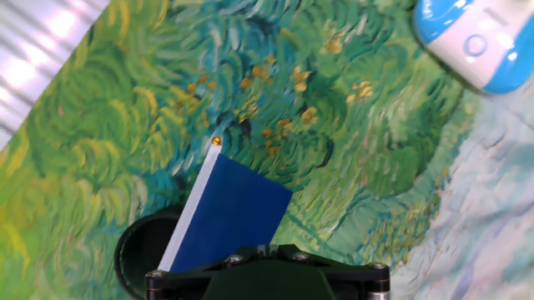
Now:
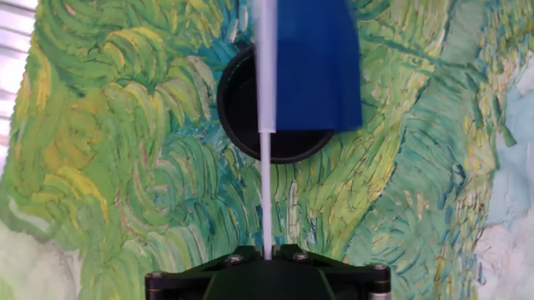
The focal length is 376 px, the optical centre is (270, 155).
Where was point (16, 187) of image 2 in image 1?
out of view
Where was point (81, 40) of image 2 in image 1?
[58, 135]
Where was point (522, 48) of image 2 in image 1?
[396, 257]
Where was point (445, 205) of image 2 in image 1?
out of view
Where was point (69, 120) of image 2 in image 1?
[26, 191]
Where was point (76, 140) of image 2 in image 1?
[25, 207]
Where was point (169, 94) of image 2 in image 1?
[108, 197]
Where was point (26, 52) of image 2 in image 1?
[14, 131]
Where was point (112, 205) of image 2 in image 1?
[32, 265]
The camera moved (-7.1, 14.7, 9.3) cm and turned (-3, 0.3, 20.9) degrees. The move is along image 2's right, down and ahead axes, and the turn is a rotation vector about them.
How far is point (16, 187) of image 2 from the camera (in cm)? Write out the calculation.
Same point in image 1: out of view, so can't triangulate
Depth ≈ 33.4 cm
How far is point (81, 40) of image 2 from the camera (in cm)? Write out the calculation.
Same point in image 1: (58, 135)
Lens distortion: small
Without the rotation = (58, 135) rotated by (3, -0.3, -20.9) degrees = (59, 193)
Disparity in y = 193 - 40 = 153 px
Pixels from centre = 193 - 155 = 38 px
Depth = (focal length · move down - pixels from centre · move ahead) / disparity = (376 · 14.7 - 38 · 9.3) / 153 = (5527.2 - 353.4) / 153 = 5173.8 / 153 = 33.8 cm
